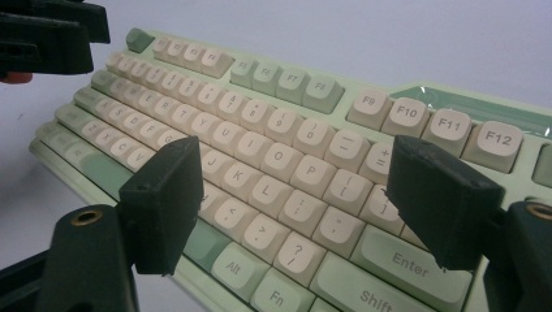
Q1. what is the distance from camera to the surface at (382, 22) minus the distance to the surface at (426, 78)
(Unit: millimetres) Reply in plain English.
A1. The surface at (382, 22) is more remote from the camera than the surface at (426, 78) by 41mm.

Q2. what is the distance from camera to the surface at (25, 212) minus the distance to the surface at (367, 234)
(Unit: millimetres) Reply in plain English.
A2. The surface at (25, 212) is more remote from the camera than the surface at (367, 234) by 92mm.

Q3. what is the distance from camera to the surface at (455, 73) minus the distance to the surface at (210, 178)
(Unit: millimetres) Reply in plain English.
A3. The surface at (455, 73) is more remote from the camera than the surface at (210, 178) by 33mm.

